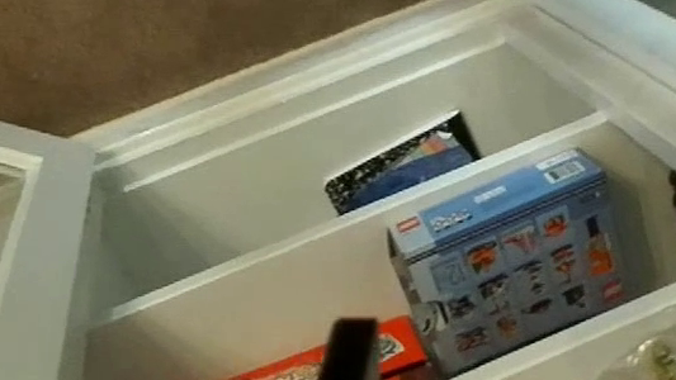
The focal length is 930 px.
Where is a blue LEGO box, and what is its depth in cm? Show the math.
Location: (509, 265)
Edge pixels: (411, 303), (614, 218)
Span in the image = √((614 − 411)² + (303 − 218)²) = 220 px
Physical span ≈ 19.5 cm
Distance = focal length × physical span / span in the image = 930 × 19.5 / 220 = 82.4 cm
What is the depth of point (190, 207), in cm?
107.6
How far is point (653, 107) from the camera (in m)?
0.777
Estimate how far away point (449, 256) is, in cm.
80.1
